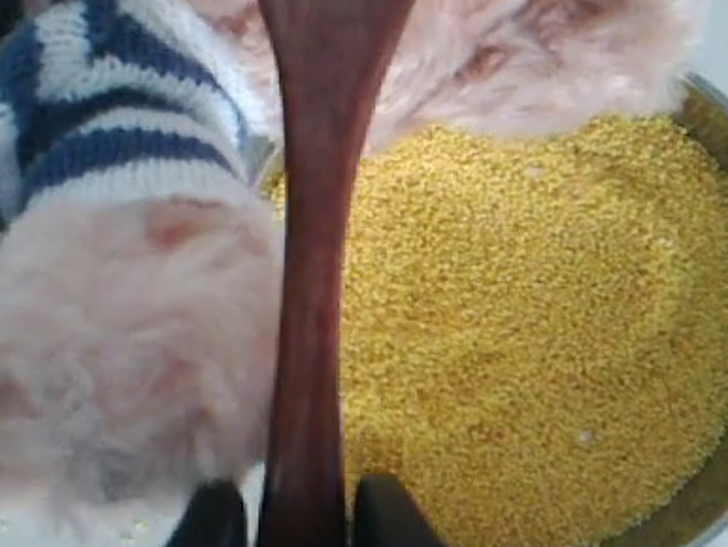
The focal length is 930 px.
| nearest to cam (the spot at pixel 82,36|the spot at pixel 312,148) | the spot at pixel 312,148 |
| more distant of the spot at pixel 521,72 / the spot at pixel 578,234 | the spot at pixel 578,234 |
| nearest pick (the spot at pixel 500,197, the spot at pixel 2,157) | the spot at pixel 2,157 |
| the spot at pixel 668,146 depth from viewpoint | 24.6 cm |
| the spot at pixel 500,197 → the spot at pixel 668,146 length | 4.3 cm |
